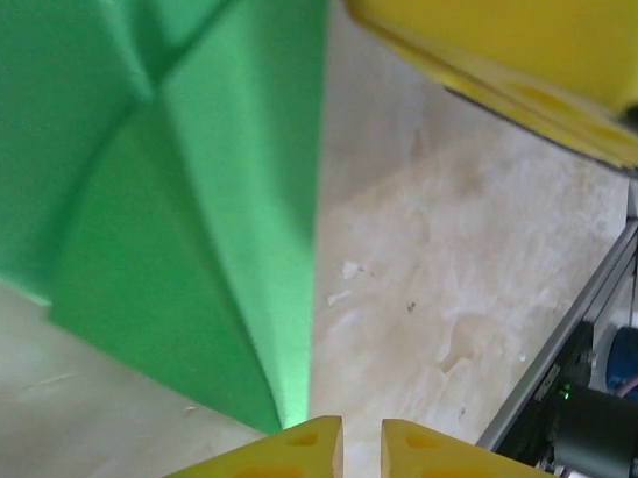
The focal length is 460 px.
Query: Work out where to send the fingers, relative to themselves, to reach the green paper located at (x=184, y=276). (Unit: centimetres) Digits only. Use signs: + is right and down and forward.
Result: -4.3, -2.4, +2.8
